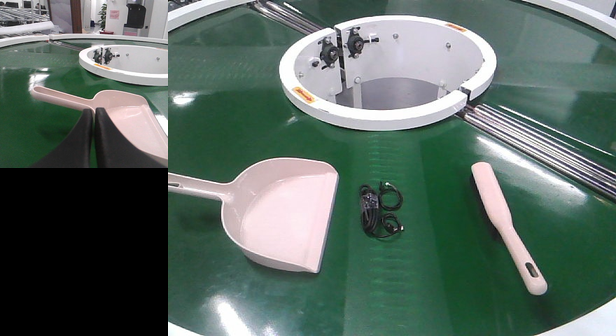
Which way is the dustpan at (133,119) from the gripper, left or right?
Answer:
right
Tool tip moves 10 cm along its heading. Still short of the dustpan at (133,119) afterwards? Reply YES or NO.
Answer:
YES
